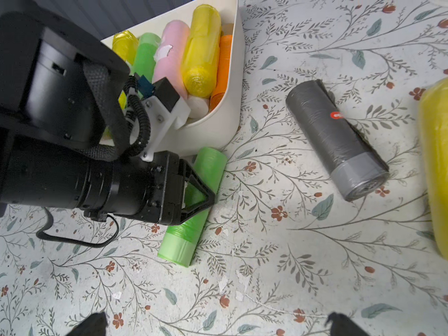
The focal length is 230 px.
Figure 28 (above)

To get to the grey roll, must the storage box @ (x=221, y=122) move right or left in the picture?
Right.
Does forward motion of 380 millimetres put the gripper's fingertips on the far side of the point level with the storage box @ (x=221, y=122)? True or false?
True.
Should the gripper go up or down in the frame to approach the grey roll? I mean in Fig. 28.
Up.
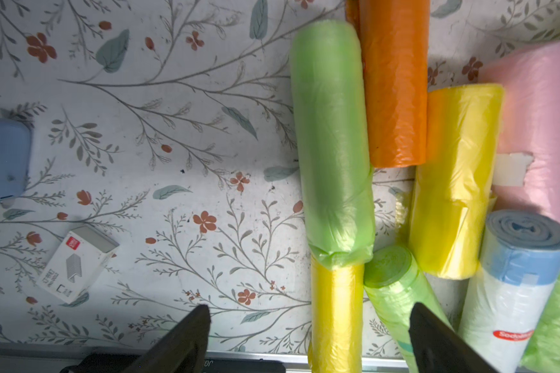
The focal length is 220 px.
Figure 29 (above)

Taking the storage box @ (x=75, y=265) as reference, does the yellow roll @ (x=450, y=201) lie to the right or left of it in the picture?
Right.
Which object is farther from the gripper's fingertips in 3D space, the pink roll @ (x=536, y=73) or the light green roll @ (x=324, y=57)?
The pink roll.
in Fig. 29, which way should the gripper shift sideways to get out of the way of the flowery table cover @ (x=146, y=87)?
Right.
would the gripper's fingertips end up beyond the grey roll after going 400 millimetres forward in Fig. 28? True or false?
True.
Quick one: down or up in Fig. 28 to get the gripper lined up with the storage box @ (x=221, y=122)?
Up.
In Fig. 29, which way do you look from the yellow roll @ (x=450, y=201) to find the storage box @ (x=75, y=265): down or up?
Down.
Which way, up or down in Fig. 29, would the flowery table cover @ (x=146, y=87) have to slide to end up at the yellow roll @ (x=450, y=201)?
Down.
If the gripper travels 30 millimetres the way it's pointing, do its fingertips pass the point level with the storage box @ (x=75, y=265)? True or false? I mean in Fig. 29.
False.
